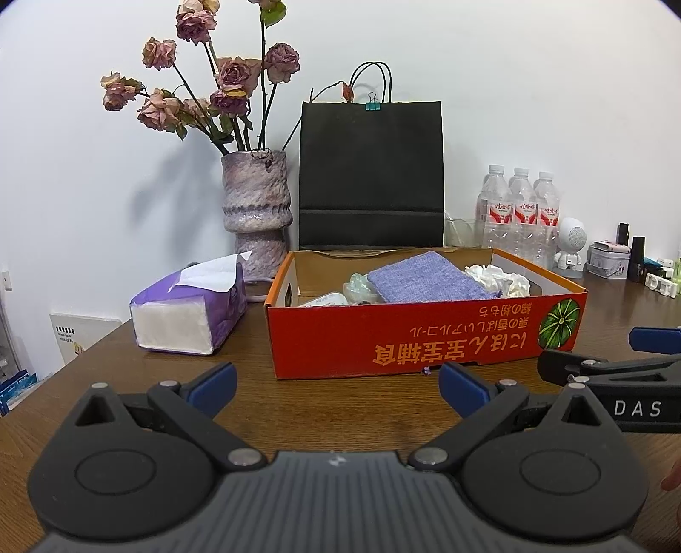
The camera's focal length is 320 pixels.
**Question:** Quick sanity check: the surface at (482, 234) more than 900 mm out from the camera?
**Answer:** nope

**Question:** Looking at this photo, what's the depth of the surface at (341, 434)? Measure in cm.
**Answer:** It's 20.8 cm away.

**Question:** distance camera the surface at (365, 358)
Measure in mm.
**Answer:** I'd estimate 271 mm.

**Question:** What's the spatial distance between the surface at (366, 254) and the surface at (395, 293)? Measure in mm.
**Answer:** Looks like 148 mm.

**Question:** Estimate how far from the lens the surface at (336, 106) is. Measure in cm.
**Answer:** Estimated at 51.0 cm.

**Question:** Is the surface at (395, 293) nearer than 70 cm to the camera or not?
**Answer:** yep

